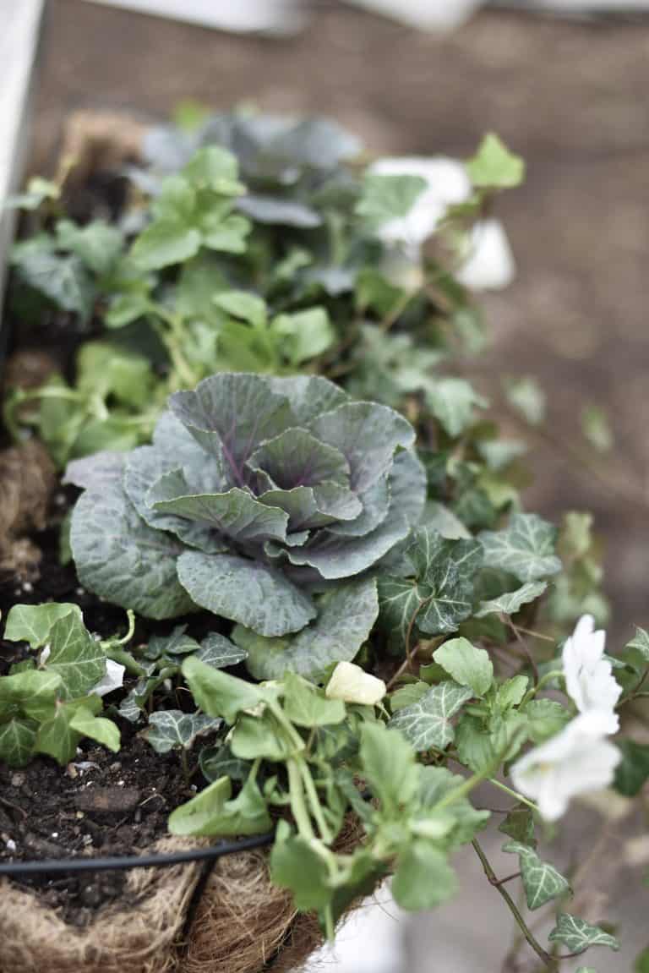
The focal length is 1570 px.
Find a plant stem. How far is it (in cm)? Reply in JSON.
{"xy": [299, 800], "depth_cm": 75.5}
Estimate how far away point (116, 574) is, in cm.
86.0
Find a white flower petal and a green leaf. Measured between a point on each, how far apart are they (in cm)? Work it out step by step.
White flower petal: pixel (567, 765), depth ≈ 71.3 cm
Green leaf: pixel (316, 636), depth ≈ 85.0 cm
Difference in the image plane ≈ 12.3 cm
Depth difference = 85.0 - 71.3 = 13.7 cm
Total distance = sqrt(difference in the image plane^2 + depth difference^2) = sqrt(12.3^2 + 13.7^2) = 18.4 cm
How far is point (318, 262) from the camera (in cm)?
112.6
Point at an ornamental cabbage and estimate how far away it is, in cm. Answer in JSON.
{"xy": [250, 507], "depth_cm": 83.5}
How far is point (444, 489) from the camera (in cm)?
99.8
